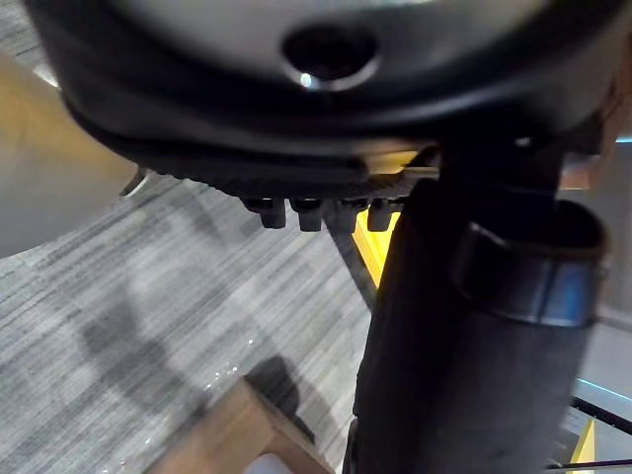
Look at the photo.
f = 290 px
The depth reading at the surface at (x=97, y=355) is 0.557 meters.
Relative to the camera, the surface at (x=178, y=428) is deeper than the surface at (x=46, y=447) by 0.138 meters.
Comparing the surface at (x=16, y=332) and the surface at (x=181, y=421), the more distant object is the surface at (x=181, y=421).
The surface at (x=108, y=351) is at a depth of 0.565 meters.
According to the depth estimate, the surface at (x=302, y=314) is 0.812 meters from the camera.
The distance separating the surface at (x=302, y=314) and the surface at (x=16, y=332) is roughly 0.559 meters.
